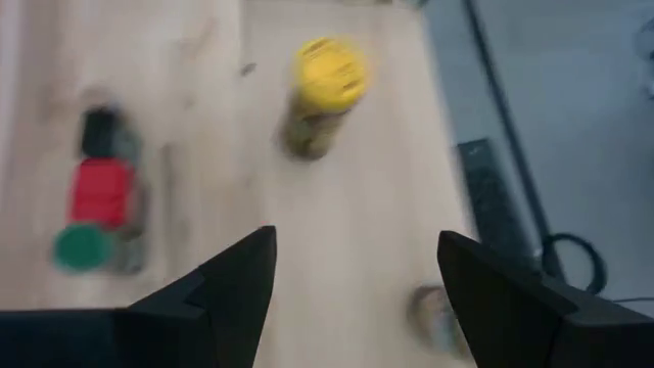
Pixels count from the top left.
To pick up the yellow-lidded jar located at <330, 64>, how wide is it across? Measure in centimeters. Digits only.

4.1

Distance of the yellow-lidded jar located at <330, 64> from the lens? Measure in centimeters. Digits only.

20.5

